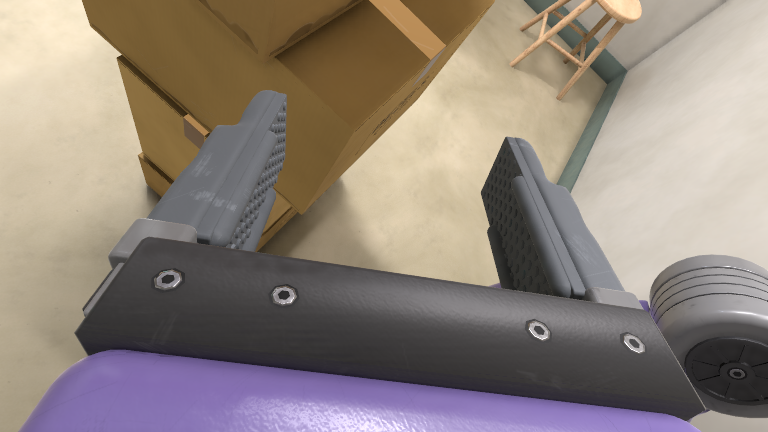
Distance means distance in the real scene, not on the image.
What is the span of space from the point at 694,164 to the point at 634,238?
27.3cm

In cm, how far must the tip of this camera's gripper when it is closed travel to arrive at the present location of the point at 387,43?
40.1

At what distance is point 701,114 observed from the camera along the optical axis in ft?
3.987

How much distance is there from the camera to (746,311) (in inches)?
12.00

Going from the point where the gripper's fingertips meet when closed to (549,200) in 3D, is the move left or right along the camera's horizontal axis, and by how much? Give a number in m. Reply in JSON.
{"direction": "right", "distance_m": 0.047}

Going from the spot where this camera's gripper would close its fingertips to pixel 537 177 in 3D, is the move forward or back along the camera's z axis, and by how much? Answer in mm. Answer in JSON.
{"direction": "back", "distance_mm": 26}

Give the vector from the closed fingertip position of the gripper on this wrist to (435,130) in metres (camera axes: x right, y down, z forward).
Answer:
(0.204, -0.317, 1.397)

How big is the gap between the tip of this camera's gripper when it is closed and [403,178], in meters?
1.257

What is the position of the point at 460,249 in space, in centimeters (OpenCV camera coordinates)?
(27.7, 12.1, 139.4)

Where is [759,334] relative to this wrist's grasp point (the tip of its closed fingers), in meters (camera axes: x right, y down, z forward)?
(0.291, 0.120, 0.150)

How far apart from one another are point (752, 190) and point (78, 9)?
181.3 centimetres

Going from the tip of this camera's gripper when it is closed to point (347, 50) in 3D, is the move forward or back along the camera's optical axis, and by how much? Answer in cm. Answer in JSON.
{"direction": "forward", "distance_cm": 31.7}

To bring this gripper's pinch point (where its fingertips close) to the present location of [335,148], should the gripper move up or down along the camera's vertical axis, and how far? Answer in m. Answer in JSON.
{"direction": "up", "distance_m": 0.056}

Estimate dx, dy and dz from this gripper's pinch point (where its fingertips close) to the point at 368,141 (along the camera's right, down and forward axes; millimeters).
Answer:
(-30, -100, 506)

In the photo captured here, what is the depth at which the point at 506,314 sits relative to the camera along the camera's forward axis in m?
0.067

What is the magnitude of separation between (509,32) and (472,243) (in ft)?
4.096

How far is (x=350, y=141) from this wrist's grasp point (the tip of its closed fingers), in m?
0.325

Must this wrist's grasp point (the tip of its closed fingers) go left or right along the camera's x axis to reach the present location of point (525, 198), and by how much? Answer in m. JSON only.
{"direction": "right", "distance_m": 0.040}

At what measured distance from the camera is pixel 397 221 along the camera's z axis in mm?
1327

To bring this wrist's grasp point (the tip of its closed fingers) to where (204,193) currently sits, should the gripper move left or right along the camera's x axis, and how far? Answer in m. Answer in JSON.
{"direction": "left", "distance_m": 0.045}
